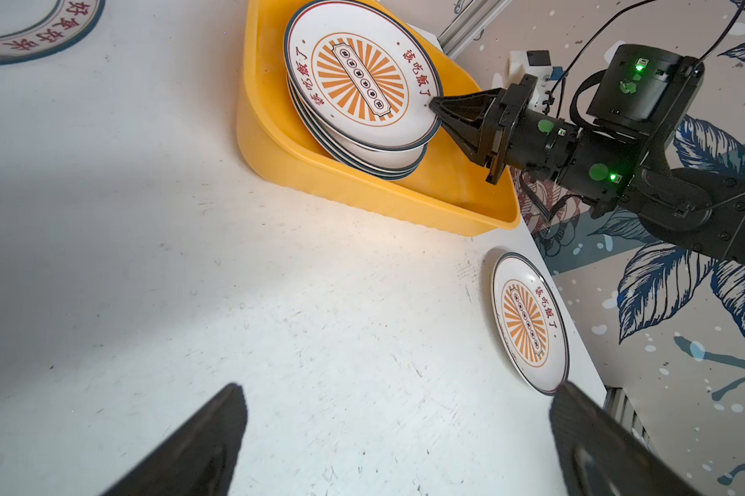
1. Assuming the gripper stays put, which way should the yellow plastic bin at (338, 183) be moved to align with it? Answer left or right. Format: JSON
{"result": "right"}
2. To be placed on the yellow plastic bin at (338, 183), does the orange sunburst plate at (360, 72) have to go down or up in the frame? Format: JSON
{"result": "down"}
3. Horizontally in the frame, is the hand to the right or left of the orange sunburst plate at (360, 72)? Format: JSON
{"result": "right"}
